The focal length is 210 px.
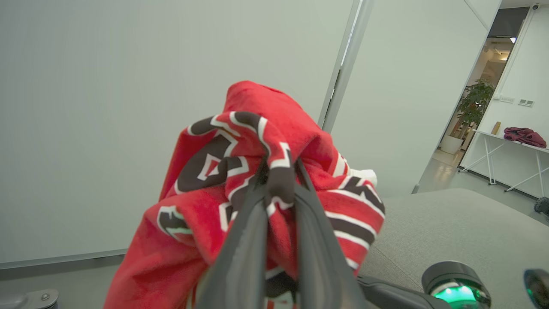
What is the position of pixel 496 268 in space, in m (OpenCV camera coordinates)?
(0.539, 0.259, 0.472)

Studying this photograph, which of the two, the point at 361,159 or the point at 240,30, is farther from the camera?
the point at 361,159

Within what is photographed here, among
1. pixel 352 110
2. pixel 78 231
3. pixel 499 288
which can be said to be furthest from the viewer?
pixel 352 110

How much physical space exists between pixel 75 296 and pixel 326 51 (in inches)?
40.79

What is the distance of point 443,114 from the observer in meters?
1.145

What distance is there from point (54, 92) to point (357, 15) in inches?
32.89

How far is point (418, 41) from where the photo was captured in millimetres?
832

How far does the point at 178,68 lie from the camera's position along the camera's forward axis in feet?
1.652

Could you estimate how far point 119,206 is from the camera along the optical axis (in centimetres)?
59.6

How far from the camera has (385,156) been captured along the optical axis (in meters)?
1.061

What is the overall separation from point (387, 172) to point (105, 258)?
4.261ft

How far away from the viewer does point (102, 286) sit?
1.915 ft

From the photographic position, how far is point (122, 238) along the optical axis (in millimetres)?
637

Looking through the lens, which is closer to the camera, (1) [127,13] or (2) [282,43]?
(1) [127,13]

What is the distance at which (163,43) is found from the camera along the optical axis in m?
0.466

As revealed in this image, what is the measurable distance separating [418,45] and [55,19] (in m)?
1.149

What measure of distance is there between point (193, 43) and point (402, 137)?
40.63 inches

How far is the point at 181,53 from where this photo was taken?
19.35 inches

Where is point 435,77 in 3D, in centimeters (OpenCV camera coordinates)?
(77.1, -41.7, 97.7)

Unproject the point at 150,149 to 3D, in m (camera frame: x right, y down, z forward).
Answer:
(-0.351, -0.037, 0.576)

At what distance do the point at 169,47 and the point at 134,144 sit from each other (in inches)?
10.55

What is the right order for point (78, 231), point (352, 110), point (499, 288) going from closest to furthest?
point (499, 288), point (78, 231), point (352, 110)

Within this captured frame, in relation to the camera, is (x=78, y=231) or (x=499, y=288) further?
(x=78, y=231)
